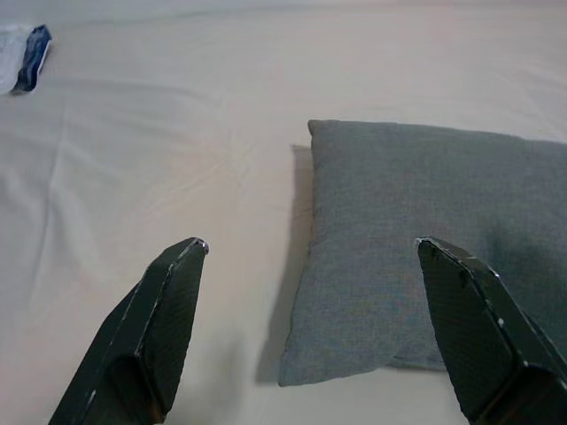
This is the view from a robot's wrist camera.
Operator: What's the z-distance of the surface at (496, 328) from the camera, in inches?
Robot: 2.8in
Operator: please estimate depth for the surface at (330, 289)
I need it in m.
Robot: 0.283m
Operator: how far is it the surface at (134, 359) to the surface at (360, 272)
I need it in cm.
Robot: 23.7cm
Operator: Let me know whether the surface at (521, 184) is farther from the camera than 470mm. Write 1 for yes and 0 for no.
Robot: 0
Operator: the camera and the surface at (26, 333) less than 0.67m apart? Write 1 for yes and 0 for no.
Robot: 1
